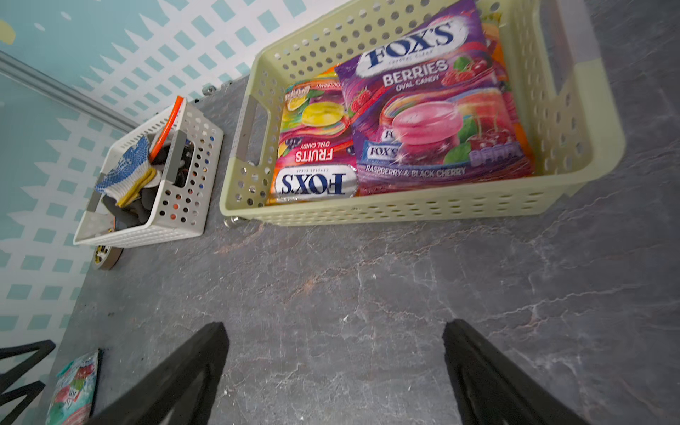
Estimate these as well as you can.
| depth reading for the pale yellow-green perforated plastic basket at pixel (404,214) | 21 cm |
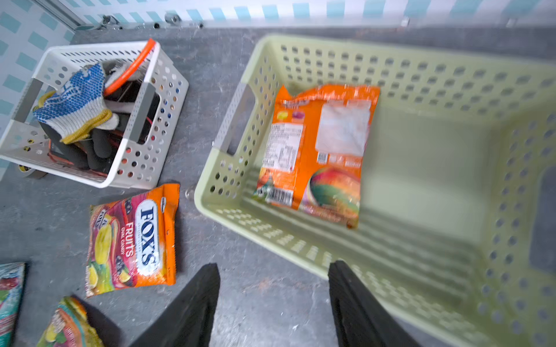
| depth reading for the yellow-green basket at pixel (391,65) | 21 cm |
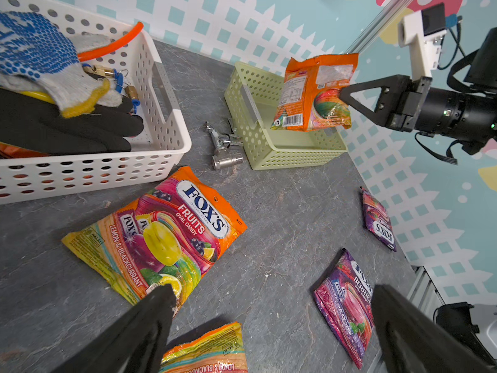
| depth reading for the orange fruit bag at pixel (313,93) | 35 cm |
